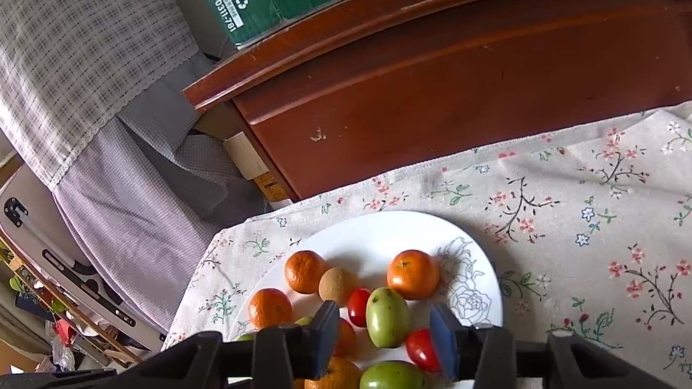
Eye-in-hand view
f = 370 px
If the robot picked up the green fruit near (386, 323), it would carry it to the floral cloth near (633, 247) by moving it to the right in the frame.
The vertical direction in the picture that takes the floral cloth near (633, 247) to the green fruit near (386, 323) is down.
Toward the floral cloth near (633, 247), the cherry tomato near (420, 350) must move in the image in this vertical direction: up.
